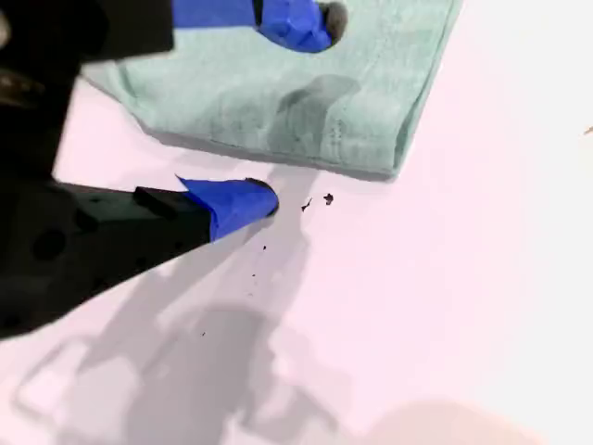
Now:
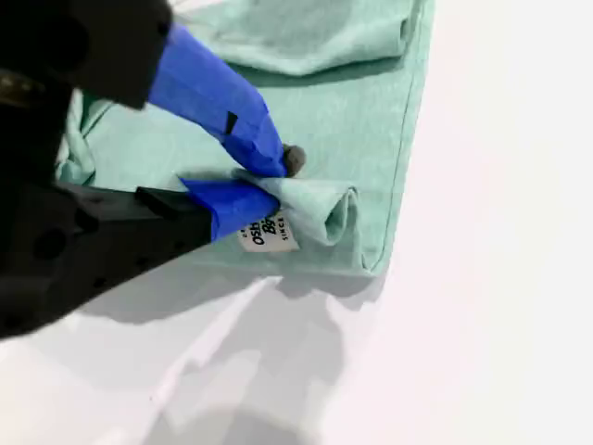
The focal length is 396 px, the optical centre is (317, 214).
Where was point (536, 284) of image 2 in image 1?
[561, 116]
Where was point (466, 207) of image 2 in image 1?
[510, 55]
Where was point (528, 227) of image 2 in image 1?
[565, 72]
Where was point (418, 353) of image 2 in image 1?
[437, 171]
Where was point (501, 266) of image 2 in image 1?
[532, 103]
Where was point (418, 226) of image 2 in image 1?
[458, 71]
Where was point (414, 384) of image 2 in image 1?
[429, 193]
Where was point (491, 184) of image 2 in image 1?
[538, 36]
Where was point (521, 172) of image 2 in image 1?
[569, 26]
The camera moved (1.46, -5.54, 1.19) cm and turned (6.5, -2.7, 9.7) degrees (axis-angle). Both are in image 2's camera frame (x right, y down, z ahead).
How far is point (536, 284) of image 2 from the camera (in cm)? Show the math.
Same point in image 1: (561, 116)
Lens distortion: too large to triangulate
Depth by eye ≈ 11.9 cm
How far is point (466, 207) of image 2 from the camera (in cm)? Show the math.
Same point in image 1: (510, 55)
Lens distortion: too large to triangulate
Depth by eye ≈ 14.0 cm
